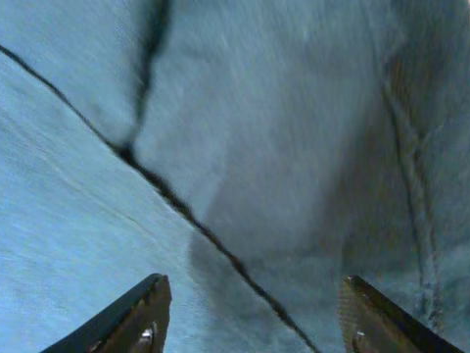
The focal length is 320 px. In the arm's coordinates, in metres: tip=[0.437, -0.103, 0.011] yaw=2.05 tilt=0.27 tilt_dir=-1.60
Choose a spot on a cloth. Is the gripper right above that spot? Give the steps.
Cloth: at (223, 143)
Going straight down, the gripper lands at: (263, 261)
Error right in the image ≈ -0.014 m
Error up in the image ≈ 0.040 m
Image right, in the arm's axes = (cos(yaw), sin(yaw)) = (cos(2.05), sin(2.05)) = (-0.461, 0.887)
Image up, in the arm's axes = (-sin(yaw), cos(yaw)) = (-0.887, -0.461)
Move = error right * image right + error up * image up = -0.014 * (-0.461, 0.887) + 0.040 * (-0.887, -0.461) = (-0.029, -0.031) m
Goal = tip + move = (0.437, -0.103) + (-0.029, -0.031) = (0.408, -0.134) m
Length of the move = sqrt((-0.029)^2 + (-0.031)^2) = 0.042 m
Lined up (within 0.02 m)? 0.042 >= 0.02, so no
